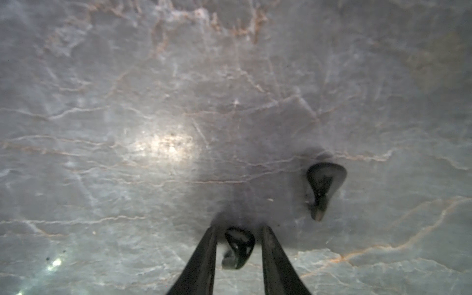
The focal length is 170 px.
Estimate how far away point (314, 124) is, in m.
0.072
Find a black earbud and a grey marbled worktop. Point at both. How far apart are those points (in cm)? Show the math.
Black earbud: pixel (238, 246), depth ~ 9.2 cm
Grey marbled worktop: pixel (102, 76), depth ~ 6.7 cm
Gap in the image plane ~ 9.7 cm
Depth gap = 9.2 - 6.7 = 2.5 cm
Total distance = sqrt(gap in the image plane**2 + depth gap**2) = sqrt(9.7**2 + 2.5**2) = 10.0 cm
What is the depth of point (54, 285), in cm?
11.6
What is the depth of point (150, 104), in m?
0.071
